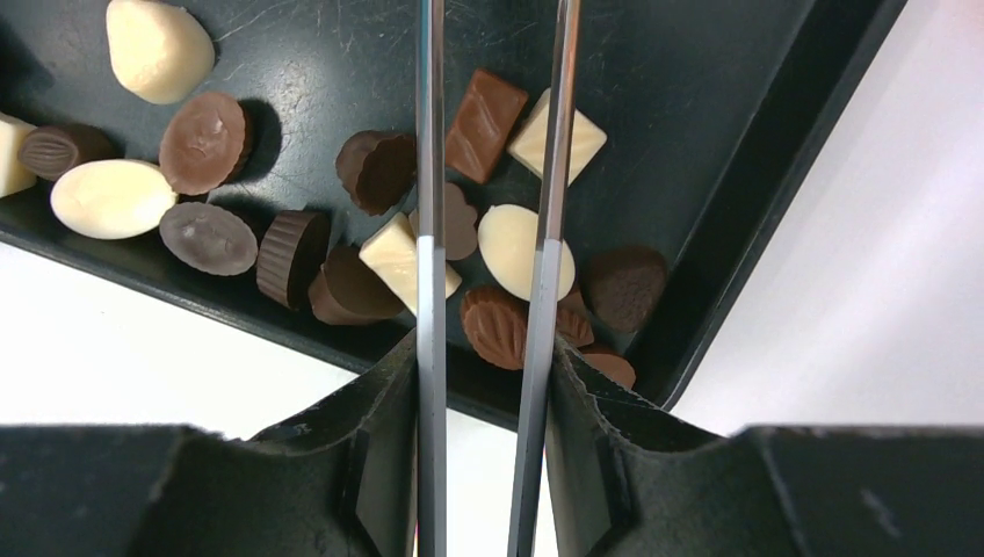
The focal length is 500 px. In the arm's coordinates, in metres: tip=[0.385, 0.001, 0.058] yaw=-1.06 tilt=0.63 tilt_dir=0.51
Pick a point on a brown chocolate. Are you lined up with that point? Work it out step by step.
Brown chocolate: pixel (377, 157)
Spot straight below the gripper: (485, 301)
Error right in the picture ≈ -0.034 m
Error up in the picture ≈ 0.051 m
Picture right, in the arm's axes = (cos(yaw), sin(yaw)) = (cos(-1.06), sin(-1.06)) = (0.489, -0.872)
Picture up, in the arm's axes = (-sin(yaw), cos(yaw)) = (0.872, 0.489)
Move = error right * picture right + error up * picture up = -0.034 * (0.489, -0.872) + 0.051 * (0.872, 0.489) = (0.028, 0.055) m
Target = tip + move = (0.385, 0.001) + (0.028, 0.055) = (0.413, 0.056) m
Length of the move = sqrt(0.028^2 + 0.055^2) = 0.062 m
Lined up (within 0.02 m)? 0.062 >= 0.02, so no
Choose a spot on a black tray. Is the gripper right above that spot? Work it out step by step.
Black tray: pixel (718, 78)
Spot straight below the gripper: (485, 301)
Error right in the picture ≈ 0.081 m
Error up in the picture ≈ 0.079 m
Picture right, in the arm's axes = (cos(yaw), sin(yaw)) = (cos(-1.06), sin(-1.06)) = (0.489, -0.872)
Picture up, in the arm's axes = (-sin(yaw), cos(yaw)) = (0.872, 0.489)
Move = error right * picture right + error up * picture up = 0.081 * (0.489, -0.872) + 0.079 * (0.872, 0.489) = (0.108, -0.032) m
Target = tip + move = (0.385, 0.001) + (0.108, -0.032) = (0.493, -0.031) m
Length of the move = sqrt(0.108^2 + (-0.032)^2) = 0.113 m
Lined up (within 0.02 m)? 0.113 >= 0.02, so no
